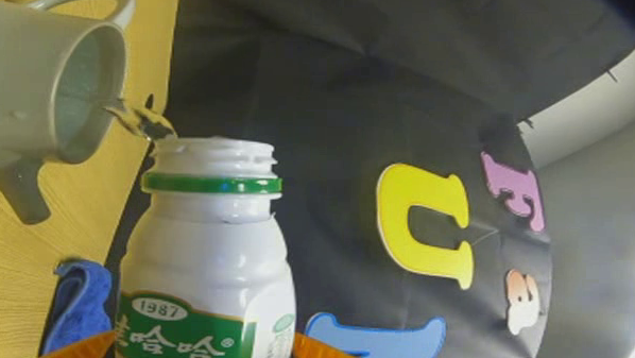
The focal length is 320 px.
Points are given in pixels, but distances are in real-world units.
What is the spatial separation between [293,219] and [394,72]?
1.431 feet

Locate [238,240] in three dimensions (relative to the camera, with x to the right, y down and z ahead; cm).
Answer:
(-2.2, 1.9, 8.5)

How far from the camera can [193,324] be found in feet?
0.248

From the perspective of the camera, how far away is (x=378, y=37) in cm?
64.3

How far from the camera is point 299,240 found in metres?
0.619

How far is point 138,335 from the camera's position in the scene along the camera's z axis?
0.071 meters

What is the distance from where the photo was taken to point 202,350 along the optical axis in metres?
0.076

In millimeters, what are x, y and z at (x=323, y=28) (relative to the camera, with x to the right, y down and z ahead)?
(55, -355, 600)

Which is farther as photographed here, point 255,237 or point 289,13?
point 289,13

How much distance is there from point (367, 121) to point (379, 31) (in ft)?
0.858

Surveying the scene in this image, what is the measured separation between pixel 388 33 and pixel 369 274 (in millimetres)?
607

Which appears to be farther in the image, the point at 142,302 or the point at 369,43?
the point at 369,43

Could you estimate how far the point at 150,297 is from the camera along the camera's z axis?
7.1cm

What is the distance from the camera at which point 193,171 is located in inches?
3.12

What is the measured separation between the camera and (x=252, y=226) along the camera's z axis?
8.8 cm

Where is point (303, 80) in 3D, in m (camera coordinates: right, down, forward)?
(-0.010, -0.214, 0.596)

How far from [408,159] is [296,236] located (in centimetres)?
31.7

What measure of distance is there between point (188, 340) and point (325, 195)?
0.561 m

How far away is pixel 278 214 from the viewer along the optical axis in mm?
603

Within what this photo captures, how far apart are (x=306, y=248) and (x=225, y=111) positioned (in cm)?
32.7

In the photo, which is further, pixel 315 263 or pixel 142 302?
pixel 315 263
